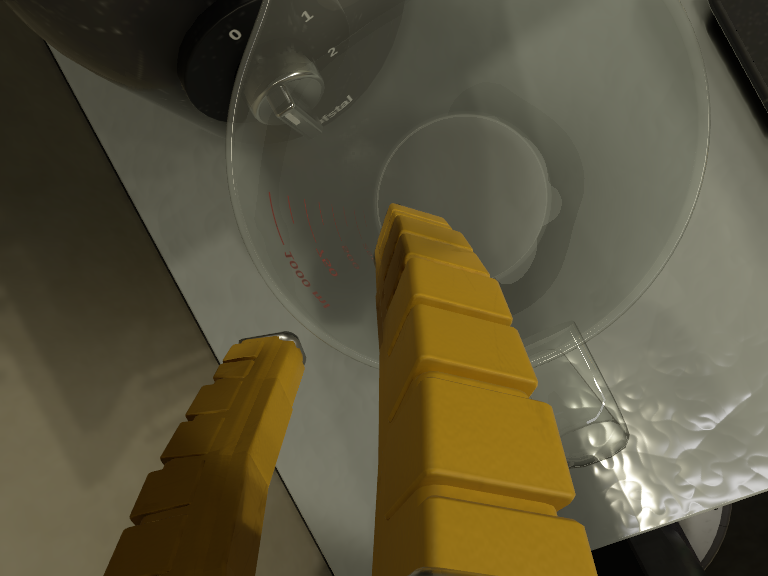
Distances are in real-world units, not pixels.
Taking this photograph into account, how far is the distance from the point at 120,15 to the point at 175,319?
1.093 metres

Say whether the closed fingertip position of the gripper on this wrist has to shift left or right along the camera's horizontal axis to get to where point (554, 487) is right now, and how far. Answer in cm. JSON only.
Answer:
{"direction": "right", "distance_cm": 2.2}

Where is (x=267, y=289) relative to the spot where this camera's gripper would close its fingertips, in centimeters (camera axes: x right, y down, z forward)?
(-7.2, -1.5, 13.9)

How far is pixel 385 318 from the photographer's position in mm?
84

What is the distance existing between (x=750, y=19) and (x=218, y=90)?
0.240m

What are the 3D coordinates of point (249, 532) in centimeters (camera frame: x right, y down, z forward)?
(-2.9, 5.2, 9.1)

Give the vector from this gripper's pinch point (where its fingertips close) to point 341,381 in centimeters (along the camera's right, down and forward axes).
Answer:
(-2.3, 4.4, 13.5)

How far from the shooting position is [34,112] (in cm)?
103.2

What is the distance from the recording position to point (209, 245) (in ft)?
0.933

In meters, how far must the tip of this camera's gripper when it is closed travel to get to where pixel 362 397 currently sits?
0.144

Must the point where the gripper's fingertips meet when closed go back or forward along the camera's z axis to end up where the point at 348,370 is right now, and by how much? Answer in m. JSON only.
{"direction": "forward", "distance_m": 0.133}

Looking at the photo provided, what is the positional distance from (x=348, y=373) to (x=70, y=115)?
1290 millimetres

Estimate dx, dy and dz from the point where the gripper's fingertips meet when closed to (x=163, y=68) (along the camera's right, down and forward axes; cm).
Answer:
(-7.9, -9.9, 2.1)

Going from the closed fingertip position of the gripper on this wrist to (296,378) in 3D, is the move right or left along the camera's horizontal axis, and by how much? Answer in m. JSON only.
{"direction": "left", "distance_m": 0.024}

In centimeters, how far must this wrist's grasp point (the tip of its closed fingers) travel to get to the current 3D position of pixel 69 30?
15.0

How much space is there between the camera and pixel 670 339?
0.234 m

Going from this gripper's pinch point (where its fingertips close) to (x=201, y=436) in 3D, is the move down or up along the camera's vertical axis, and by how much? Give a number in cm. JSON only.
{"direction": "down", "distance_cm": 2.0}

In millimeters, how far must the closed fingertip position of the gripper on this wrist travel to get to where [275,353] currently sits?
31

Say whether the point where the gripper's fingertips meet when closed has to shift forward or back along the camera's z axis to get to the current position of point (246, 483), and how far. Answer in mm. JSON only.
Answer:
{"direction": "back", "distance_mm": 45}

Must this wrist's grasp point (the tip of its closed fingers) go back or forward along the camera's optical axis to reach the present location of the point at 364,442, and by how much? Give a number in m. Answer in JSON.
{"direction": "forward", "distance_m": 0.136}
